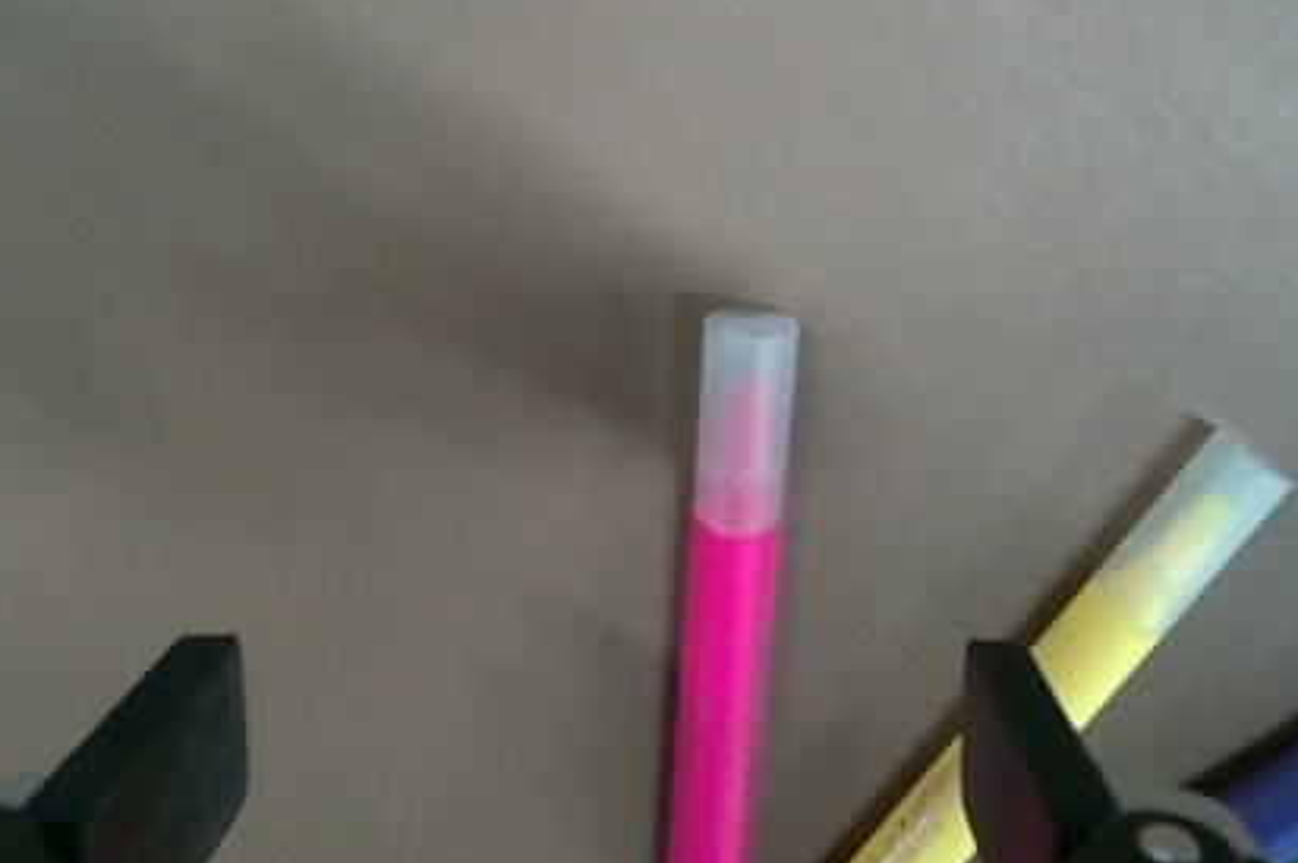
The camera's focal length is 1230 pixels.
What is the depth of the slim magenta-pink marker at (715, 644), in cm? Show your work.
Actual span ≈ 1.6 cm
Opposite edges: (681, 642), (768, 649)
Span in pixels = √((768 − 681)² + (649 − 642)²) = 87 px
Distance from the camera = focal length × actual span ÷ span in pixels = 1230 × 1.6 ÷ 87 = 22.6 cm
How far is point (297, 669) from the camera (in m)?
0.23
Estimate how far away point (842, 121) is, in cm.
19.5
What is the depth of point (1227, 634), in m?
0.22
